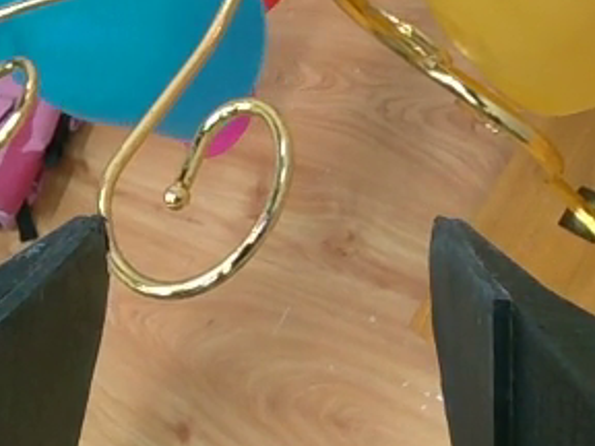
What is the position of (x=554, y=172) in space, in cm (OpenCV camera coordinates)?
(11.1, -2.2, 38.3)

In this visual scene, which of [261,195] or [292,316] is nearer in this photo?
[292,316]

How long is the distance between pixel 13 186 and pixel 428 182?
385 mm

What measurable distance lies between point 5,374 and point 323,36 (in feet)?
1.940

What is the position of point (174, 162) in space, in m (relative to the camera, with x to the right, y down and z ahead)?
(-0.099, -0.050, 0.718)

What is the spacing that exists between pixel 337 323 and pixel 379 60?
7.38 inches

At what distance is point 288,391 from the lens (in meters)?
0.584

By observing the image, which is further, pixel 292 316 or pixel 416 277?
pixel 292 316

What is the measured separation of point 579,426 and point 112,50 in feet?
0.951

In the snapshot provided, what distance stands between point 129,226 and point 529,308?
64.8 centimetres

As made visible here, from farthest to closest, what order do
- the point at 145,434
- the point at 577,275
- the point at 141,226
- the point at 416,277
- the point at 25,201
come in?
the point at 25,201, the point at 141,226, the point at 145,434, the point at 416,277, the point at 577,275

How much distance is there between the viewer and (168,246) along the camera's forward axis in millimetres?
693

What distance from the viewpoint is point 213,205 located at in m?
0.678

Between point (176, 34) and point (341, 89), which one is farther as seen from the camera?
point (341, 89)

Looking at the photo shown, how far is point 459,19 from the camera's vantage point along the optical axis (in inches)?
12.14

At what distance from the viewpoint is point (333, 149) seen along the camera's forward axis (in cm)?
62.4

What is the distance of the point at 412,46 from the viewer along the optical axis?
331 millimetres

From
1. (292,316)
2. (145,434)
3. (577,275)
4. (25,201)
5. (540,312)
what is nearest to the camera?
(540,312)

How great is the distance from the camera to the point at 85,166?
2.570 feet

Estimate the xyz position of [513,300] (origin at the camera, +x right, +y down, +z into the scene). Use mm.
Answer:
(25, 9, 104)

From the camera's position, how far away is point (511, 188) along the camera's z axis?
511 millimetres

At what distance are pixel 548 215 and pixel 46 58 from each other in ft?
0.949

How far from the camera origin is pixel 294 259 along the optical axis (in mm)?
615
